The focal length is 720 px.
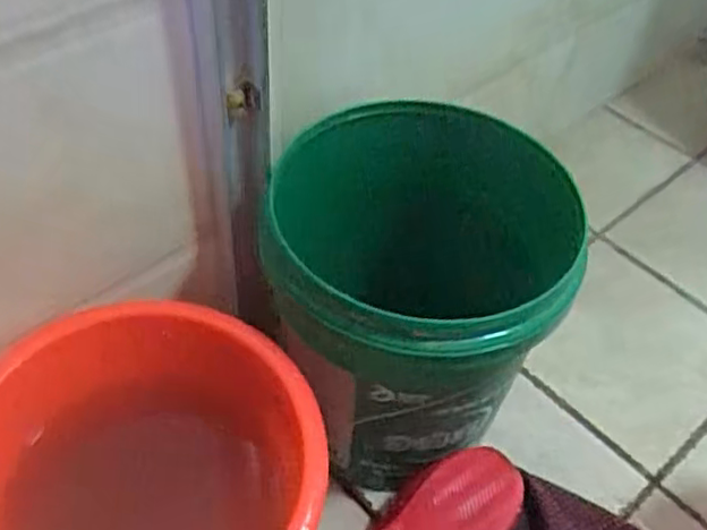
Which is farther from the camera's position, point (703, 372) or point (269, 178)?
point (703, 372)

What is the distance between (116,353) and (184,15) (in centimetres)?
33.1

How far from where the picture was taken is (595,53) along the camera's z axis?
1223mm

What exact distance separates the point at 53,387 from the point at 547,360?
651 millimetres

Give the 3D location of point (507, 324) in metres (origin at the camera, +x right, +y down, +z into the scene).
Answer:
(0.130, 0.050, 0.620)

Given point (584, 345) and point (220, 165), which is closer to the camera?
point (220, 165)

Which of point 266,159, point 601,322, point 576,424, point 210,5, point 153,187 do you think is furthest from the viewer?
point 601,322

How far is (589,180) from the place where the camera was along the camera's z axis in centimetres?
119.3

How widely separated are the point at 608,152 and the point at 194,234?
2.385 feet

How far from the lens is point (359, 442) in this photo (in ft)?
2.653

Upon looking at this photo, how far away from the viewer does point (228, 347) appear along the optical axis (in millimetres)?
695

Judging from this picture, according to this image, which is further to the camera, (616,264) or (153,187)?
(616,264)

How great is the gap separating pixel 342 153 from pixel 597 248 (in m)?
0.540

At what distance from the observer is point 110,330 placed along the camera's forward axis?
27.29 inches

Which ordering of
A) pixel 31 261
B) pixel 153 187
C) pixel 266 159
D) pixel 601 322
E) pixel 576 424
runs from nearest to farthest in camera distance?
pixel 31 261 < pixel 266 159 < pixel 153 187 < pixel 576 424 < pixel 601 322

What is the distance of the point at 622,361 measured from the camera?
3.419 ft

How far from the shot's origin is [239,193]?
0.813 m

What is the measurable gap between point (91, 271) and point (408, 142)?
0.366 metres

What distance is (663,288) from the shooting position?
3.783 ft

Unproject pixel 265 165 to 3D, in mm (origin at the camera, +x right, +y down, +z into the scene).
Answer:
(-94, -107, 771)

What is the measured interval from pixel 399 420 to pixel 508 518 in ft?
0.578

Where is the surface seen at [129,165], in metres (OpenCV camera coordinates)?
(-0.261, -0.116, 0.828)

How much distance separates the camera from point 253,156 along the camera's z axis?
0.764 m
